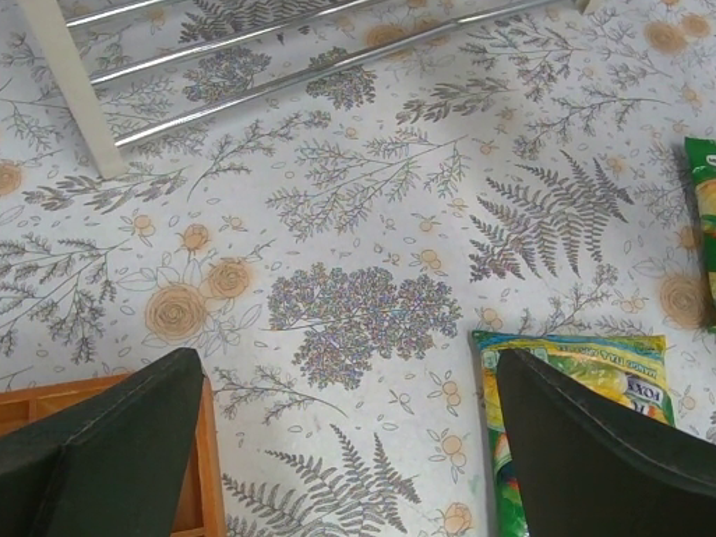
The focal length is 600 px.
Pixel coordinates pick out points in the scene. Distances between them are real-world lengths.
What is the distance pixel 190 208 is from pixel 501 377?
1.069 feet

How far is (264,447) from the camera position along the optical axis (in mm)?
365

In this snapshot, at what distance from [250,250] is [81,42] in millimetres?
225

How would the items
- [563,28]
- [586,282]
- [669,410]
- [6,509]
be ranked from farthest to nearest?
1. [563,28]
2. [586,282]
3. [669,410]
4. [6,509]

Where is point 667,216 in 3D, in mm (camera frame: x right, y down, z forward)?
(244, -41, 470)

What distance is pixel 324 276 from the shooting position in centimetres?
41.5

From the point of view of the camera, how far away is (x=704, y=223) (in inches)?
17.92

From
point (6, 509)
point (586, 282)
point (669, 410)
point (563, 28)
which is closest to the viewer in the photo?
point (6, 509)

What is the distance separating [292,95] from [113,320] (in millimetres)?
219

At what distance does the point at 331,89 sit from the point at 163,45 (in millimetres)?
138

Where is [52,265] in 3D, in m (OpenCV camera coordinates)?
(-0.202, -0.002, 0.397)

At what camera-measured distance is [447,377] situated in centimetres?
39.7

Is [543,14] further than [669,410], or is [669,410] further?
[543,14]

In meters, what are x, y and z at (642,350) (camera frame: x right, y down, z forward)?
(0.190, 0.055, 0.397)

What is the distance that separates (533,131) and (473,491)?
28.6 cm

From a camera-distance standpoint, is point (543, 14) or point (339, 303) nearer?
point (339, 303)

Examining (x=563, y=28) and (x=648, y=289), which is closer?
(x=648, y=289)

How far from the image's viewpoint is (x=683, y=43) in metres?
0.551

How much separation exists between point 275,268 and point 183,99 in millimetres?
158

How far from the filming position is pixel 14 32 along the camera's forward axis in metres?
0.468

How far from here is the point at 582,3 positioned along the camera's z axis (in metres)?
0.548

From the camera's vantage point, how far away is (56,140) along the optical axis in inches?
17.10

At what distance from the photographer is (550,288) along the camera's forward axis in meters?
0.432
